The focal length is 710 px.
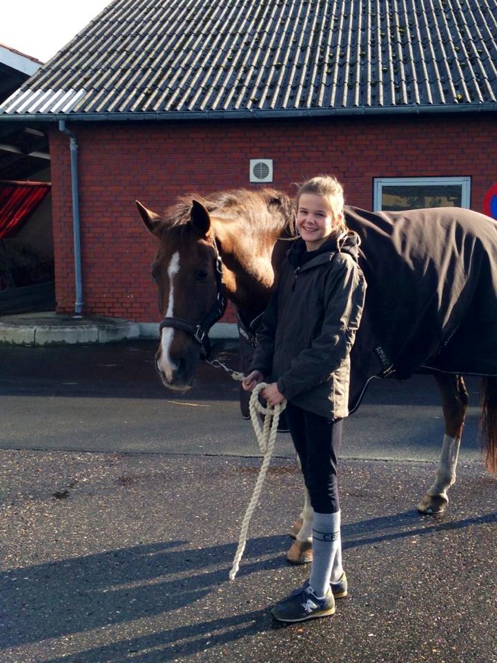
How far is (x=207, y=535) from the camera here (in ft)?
12.4

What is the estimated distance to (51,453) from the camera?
5.19 m

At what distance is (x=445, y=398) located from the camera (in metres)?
4.21

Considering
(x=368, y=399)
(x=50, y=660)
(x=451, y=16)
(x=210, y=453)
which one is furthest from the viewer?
(x=451, y=16)

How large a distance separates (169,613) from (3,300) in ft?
42.2

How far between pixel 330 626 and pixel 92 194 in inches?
349

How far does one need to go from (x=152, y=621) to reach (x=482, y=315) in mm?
2197

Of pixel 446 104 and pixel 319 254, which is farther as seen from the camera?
pixel 446 104

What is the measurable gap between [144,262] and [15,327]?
2.09m

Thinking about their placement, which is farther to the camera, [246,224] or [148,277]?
[148,277]

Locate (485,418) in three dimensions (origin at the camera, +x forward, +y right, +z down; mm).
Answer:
(4137, 1383, 505)

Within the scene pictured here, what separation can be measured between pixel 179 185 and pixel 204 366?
3146 millimetres

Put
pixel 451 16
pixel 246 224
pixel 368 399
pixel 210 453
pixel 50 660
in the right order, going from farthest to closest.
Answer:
pixel 451 16, pixel 368 399, pixel 210 453, pixel 246 224, pixel 50 660

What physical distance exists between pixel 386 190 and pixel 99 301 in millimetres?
4583

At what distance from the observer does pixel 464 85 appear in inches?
379

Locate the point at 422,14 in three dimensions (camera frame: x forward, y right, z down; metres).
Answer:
(11.78, 2.88, -5.26)

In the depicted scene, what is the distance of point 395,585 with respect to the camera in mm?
3266

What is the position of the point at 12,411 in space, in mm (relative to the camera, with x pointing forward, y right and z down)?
(6430, -2144, 729)

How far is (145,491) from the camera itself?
441cm

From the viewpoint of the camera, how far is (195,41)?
12.0 meters

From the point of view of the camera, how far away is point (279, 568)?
344cm

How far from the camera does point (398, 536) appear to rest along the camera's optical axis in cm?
378

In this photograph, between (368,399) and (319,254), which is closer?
(319,254)
